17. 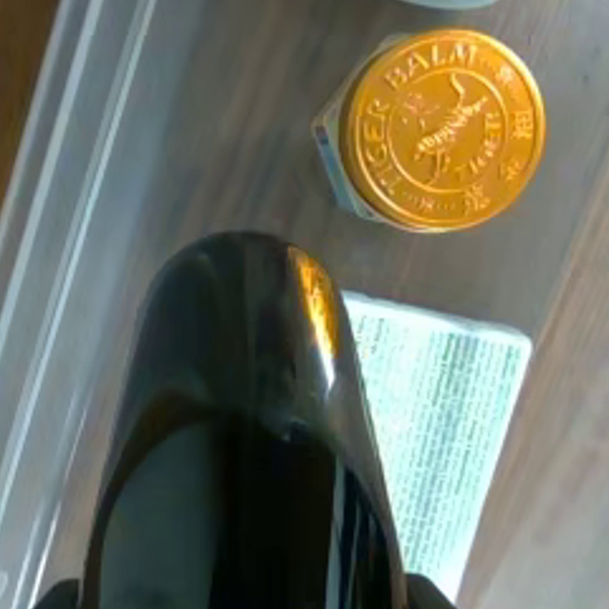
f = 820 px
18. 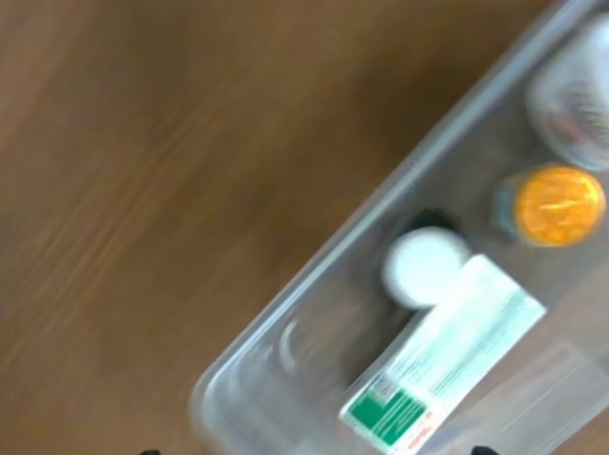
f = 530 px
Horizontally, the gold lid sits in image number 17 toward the right.
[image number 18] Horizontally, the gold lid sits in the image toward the right.
